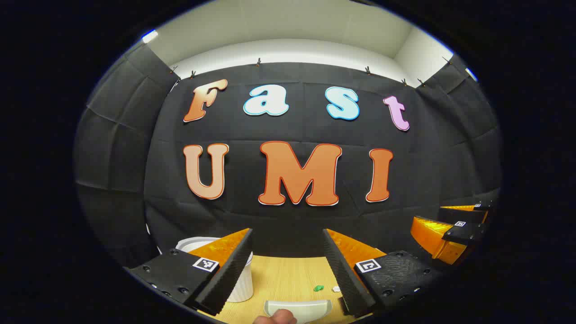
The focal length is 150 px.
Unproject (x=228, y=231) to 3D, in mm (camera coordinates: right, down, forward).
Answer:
(-316, 413, 650)

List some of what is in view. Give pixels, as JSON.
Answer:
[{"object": "white garbage bin", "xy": [240, 283]}, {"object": "white dustpan", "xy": [298, 309]}]

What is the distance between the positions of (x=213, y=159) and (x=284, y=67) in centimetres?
77.2

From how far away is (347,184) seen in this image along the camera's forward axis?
2.168 feet

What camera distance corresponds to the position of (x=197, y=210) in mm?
653

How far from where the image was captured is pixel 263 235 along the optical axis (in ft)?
2.137

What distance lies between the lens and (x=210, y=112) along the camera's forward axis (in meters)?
0.705

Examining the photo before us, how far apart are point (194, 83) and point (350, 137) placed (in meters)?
1.160

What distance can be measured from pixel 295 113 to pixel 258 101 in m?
0.217

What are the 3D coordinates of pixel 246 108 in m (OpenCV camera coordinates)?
(-0.217, -0.338, 0.695)

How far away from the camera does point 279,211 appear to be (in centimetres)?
65.3

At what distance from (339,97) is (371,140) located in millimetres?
326

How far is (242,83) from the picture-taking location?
28.85 inches

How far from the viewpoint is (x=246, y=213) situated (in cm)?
65.1

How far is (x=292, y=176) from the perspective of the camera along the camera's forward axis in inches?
25.64
